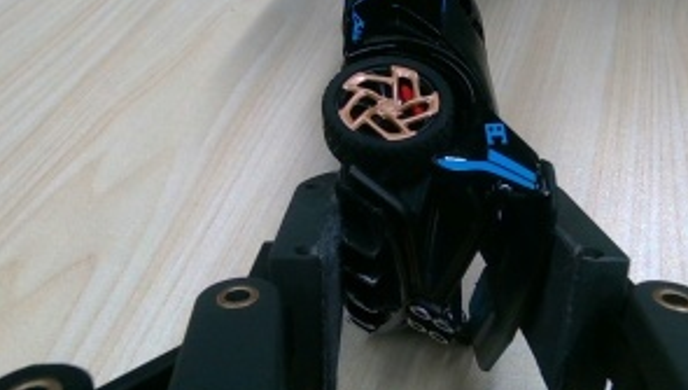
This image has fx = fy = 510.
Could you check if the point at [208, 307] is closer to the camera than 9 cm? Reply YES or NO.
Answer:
YES
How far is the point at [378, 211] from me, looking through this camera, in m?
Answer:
Around 0.079 m
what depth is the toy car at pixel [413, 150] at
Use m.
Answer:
Around 0.072 m
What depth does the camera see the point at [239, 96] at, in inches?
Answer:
Around 7.2 in
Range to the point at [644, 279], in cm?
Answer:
Around 12.9 cm
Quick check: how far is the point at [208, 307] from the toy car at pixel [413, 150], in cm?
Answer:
Around 3.4 cm
